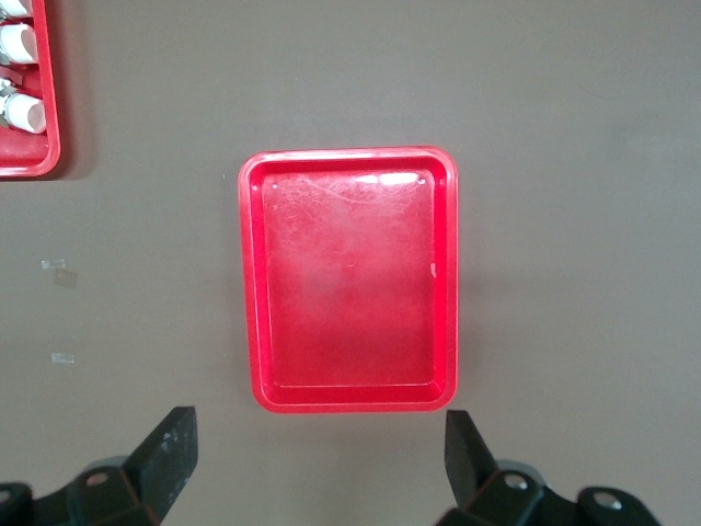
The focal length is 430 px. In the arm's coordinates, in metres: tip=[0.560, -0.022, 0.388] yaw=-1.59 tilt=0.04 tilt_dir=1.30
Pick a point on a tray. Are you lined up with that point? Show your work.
Tray: at (348, 230)
Spot straight below the gripper: (353, 278)
Error right in the picture ≈ -0.005 m
Error up in the picture ≈ 0.063 m
Picture right, in the arm's axes = (cos(yaw), sin(yaw)) = (cos(-1.59), sin(-1.59)) = (-0.019, -1.000)
Picture up, in the arm's axes = (-sin(yaw), cos(yaw)) = (1.000, -0.019)
Move = error right * picture right + error up * picture up = -0.005 * (-0.019, -1.000) + 0.063 * (1.000, -0.019) = (0.063, 0.004) m
Target = tip + move = (0.560, -0.022) + (0.063, 0.004) = (0.623, -0.018) m
Length of the move = sqrt(0.063^2 + 0.004^2) = 0.063 m
Lined up (within 0.02 m)? 0.063 >= 0.02, so no
